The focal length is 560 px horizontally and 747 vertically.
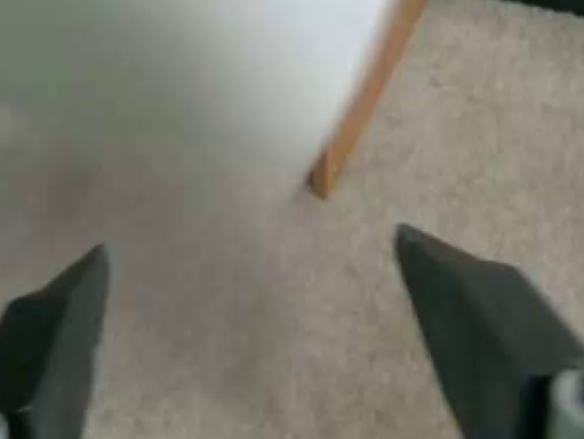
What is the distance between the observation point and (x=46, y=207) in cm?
55.1

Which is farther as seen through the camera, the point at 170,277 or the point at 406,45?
the point at 406,45

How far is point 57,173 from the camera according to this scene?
1.894 ft

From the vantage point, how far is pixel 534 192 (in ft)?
1.938

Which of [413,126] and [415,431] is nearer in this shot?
[415,431]

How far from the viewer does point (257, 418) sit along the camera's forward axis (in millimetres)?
447

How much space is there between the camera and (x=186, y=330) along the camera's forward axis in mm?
484

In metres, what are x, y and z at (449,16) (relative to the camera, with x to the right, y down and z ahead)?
(0.203, -0.200, 0.764)

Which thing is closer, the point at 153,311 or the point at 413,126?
the point at 153,311

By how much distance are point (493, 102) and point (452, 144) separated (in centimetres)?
7.8

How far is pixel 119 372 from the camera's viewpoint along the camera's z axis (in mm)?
460

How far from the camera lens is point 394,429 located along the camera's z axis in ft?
1.460

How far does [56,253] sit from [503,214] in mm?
438

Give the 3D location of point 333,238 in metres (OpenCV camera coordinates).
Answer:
(0.037, 0.014, 0.545)

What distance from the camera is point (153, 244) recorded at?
20.85 inches

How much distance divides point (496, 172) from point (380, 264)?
0.534 feet

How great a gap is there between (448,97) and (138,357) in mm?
419

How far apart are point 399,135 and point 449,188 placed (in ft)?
0.246

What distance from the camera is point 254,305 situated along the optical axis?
50.0 cm

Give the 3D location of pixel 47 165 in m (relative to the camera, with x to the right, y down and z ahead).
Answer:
(-0.270, -0.045, 0.584)

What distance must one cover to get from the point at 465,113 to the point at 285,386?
338 millimetres
